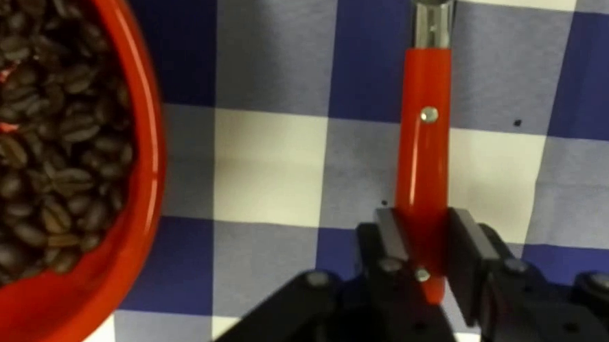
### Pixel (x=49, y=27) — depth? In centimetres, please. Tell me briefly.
I'd say 16.0 cm.

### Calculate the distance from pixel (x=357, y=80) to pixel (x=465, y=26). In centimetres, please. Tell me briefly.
Approximately 4.1 cm.

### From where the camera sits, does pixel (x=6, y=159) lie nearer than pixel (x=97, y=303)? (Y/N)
N.

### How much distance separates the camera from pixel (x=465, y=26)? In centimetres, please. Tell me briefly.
Close to 17.1 cm.

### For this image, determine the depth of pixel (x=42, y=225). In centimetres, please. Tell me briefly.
Around 17.5 cm.

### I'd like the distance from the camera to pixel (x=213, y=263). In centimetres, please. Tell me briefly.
19.9 cm or so.

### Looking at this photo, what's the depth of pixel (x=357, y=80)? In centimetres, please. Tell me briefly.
Depth: 17.7 cm.

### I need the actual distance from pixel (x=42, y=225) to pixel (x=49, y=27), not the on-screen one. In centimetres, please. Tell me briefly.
Somewhere around 6.5 cm.

